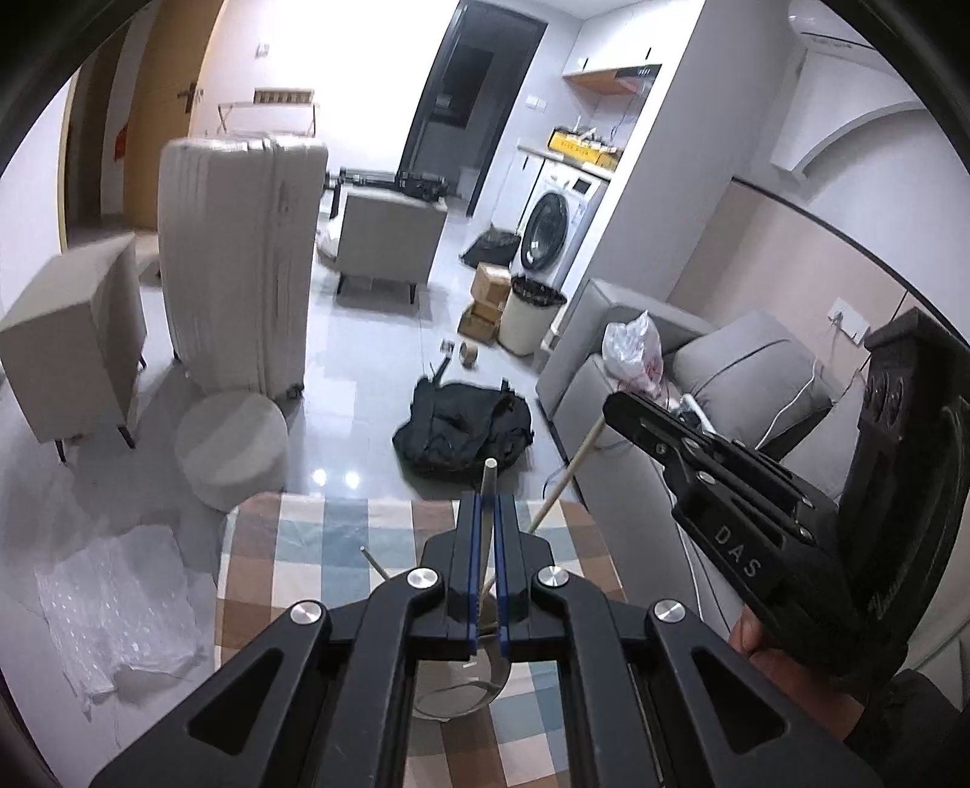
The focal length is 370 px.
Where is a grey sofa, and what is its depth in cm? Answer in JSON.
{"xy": [746, 376], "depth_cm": 89.6}
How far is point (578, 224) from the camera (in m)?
1.51
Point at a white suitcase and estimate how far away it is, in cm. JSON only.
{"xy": [240, 267], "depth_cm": 60.7}
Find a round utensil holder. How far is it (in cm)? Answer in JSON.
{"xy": [452, 697], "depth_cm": 26.8}
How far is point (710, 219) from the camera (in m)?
1.37
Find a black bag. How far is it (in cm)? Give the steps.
Pixel: (461, 425)
Opposite edges: (410, 405), (521, 454)
Apparent span = sqrt((521 - 410)^2 + (454 - 405)^2) = 121 px
Physical span ≈ 35.9 cm
Distance = focal length * physical span / apparent span = 370 * 35.9 / 121 = 109.8 cm
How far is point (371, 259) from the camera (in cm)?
146.1
